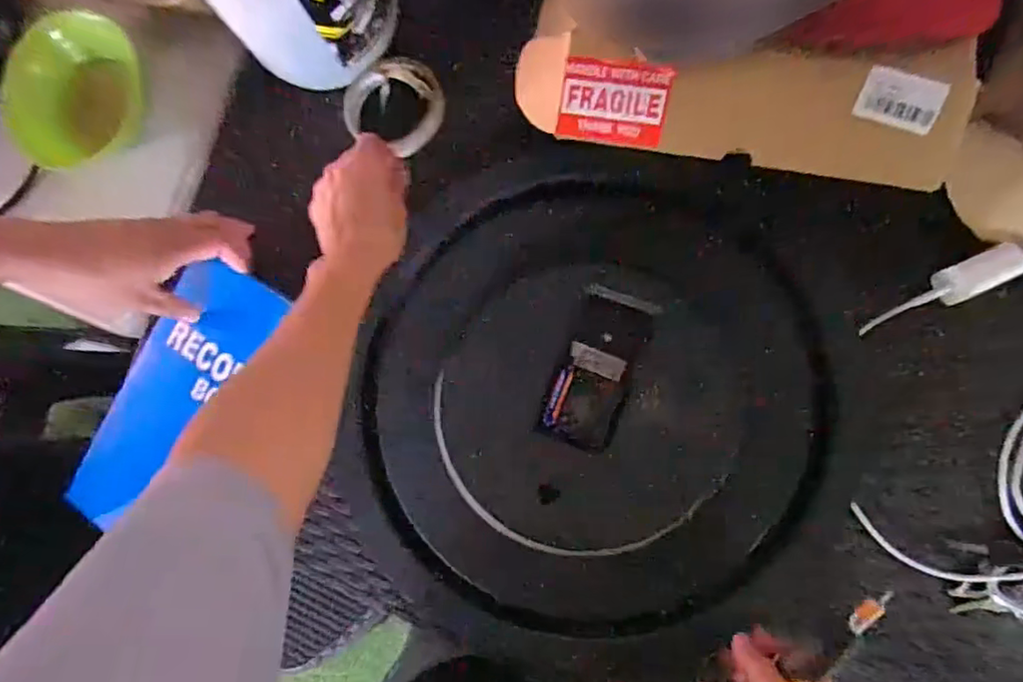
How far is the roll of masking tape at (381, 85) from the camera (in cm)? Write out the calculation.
Edges: (342, 108), (446, 108)
Physical span ≈ 9.6 cm
Span in pixels = 446 - 342 = 104 px
Focal length ≈ 600 px
Depth = focal length × physical span / span in pixels = 600 × 9.6 / 104 = 55.4 cm
